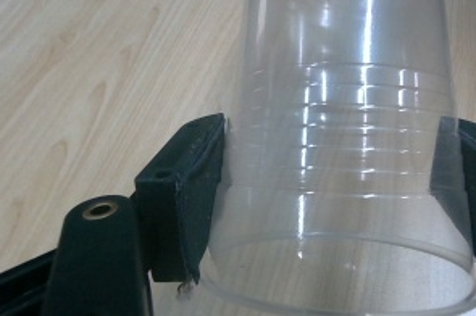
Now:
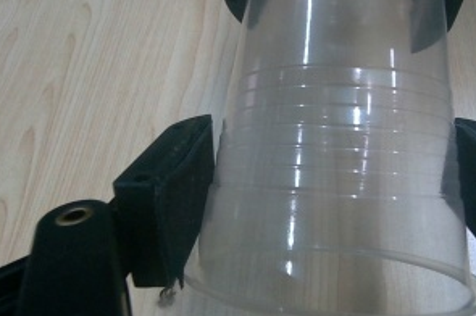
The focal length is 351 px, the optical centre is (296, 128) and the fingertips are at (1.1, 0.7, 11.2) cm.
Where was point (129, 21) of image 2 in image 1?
[213, 7]
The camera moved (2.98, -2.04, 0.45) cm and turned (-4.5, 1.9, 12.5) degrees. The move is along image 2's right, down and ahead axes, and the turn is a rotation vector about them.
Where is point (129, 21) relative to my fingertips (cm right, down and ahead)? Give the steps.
In image 1: (213, 7)
Lens distortion: small
Without the rotation = (213, 7) rotated by (4.5, -1.9, -12.5) degrees = (170, -3)
Parallax in x = 170 - 129 = 41 px
Pixels from centre = 170 - 296 = -126 px
Depth = (focal length * move right - pixels from centre * move ahead) / parallax = (351 * 2.98 - (-126) * 0.45) / 41 = (1045.98 - (-56.7)) / 41 = 1102.68 / 41 = 26.9 cm
Right of the camera = (x - centre x) * depth / focal length = (129 - 296) * 26.9 / 351 = -12.8 cm
Down from the camera = (y - centre y) * depth / focal length = (21 - 128) * 26.9 / 351 = -8.2 cm
From the fingertips = (right, down, depth) - fingertips = (-12.8, -8.2, 26.9) - (1.1, 0.7, 11.2) = (-13.9, -8.9, 15.7) cm
Between the fingers? no
